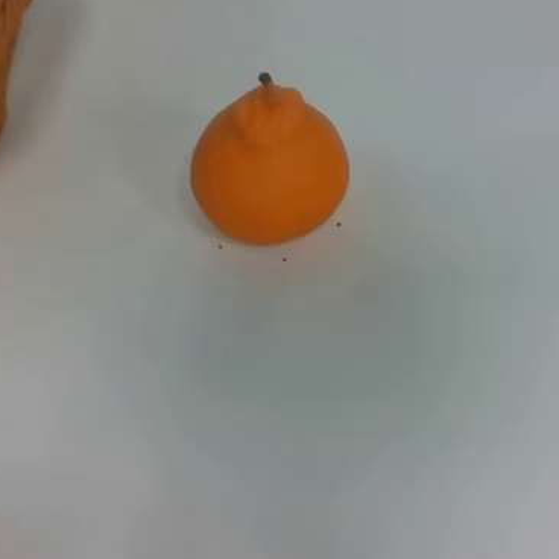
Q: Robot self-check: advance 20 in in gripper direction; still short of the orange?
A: No.
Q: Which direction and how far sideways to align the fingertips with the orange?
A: Left: 0.3 in.
